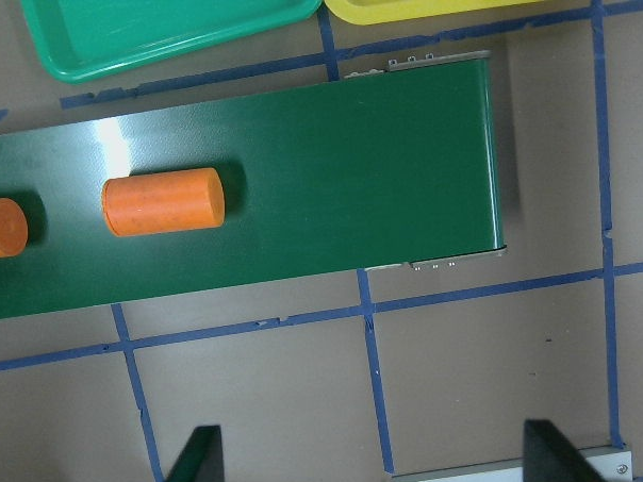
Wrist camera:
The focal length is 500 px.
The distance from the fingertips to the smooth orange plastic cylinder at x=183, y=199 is 26.0 centimetres.
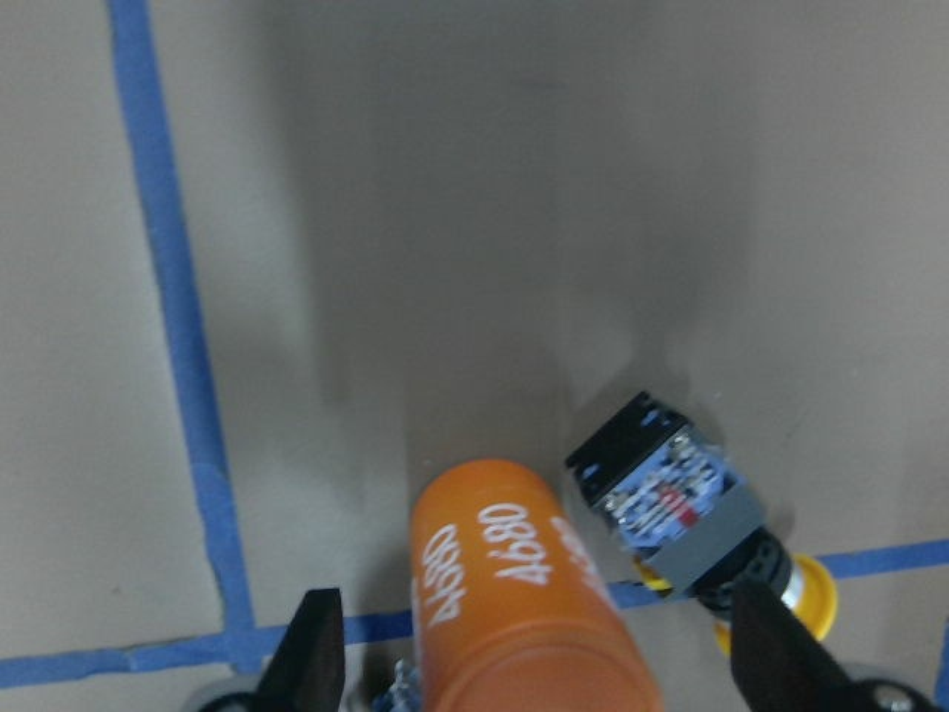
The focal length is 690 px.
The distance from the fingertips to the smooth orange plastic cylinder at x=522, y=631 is 3.6 centimetres.
